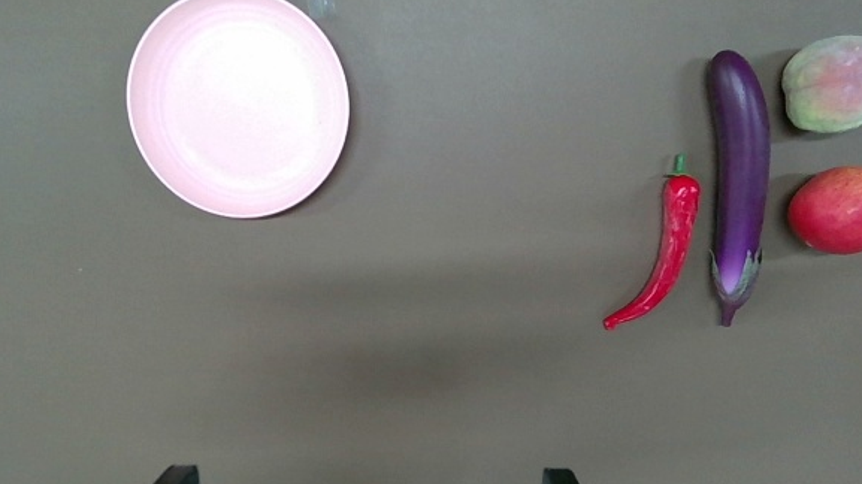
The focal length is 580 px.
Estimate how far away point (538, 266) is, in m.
0.56
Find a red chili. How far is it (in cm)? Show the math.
Location: (681, 188)
Endpoints: (631, 320), (694, 178)
Size in the image = sqrt((694 - 631)^2 + (320 - 178)^2) = 155 px
True size: about 14.2 cm
Distance = focal length * true size / size in the image = 580 * 14.2 / 155 = 53.1 cm
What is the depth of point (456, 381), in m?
0.58
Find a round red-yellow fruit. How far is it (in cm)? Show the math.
Location: (834, 214)
Endpoints: (835, 168), (835, 253)
Size in the image = 253 - 168 = 85 px
True size: about 7.5 cm
Distance = focal length * true size / size in the image = 580 * 7.5 / 85 = 51.2 cm
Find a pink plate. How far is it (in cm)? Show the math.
Location: (236, 90)
Endpoints: (127, 102), (348, 102)
Size in the image = 348 - 127 = 221 px
True size: about 19.6 cm
Distance = focal length * true size / size in the image = 580 * 19.6 / 221 = 51.4 cm
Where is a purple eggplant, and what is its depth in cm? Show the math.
Location: (738, 105)
Endpoints: (738, 54), (742, 303)
Size in the image = sqrt((742 - 738)^2 + (303 - 54)^2) = 249 px
True size: about 22.1 cm
Distance = focal length * true size / size in the image = 580 * 22.1 / 249 = 51.5 cm
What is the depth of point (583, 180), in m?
0.54
